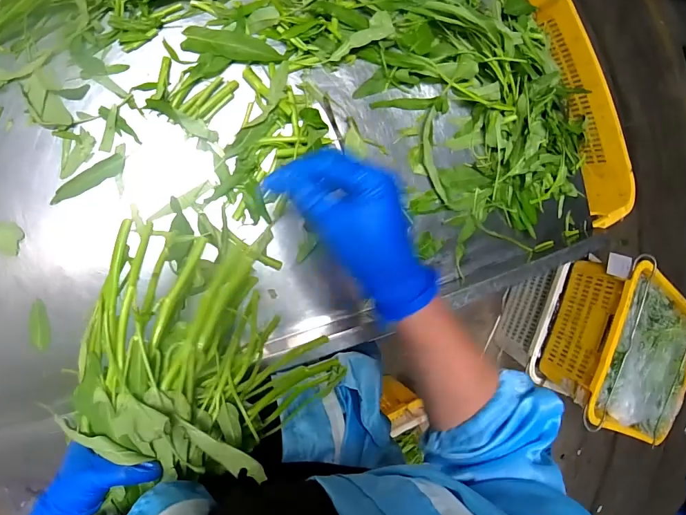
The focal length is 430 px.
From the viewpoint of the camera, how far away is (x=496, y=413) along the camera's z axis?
0.305m

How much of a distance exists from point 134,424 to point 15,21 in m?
0.502

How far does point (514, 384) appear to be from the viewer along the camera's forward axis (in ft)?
1.079

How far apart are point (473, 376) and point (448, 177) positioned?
0.289 meters

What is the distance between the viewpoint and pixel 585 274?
1113 millimetres

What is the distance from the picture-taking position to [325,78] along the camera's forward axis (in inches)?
19.31

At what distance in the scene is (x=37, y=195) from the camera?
1.313 ft

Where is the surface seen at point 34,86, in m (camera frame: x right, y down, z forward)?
(-0.350, -0.227, 0.389)

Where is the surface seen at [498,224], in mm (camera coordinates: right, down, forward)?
(216, -48, 556)

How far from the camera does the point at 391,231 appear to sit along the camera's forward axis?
30.7 cm

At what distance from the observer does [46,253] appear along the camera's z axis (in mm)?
409

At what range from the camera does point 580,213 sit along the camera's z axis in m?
0.598

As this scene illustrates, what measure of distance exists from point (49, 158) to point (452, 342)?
1.523 feet

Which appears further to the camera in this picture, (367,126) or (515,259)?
(515,259)

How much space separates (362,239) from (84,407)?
0.243m

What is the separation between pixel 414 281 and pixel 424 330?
3.7 cm

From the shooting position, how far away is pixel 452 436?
1.040 ft

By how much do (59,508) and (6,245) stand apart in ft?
1.084

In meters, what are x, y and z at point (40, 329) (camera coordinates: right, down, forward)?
(-0.361, 0.083, 0.415)
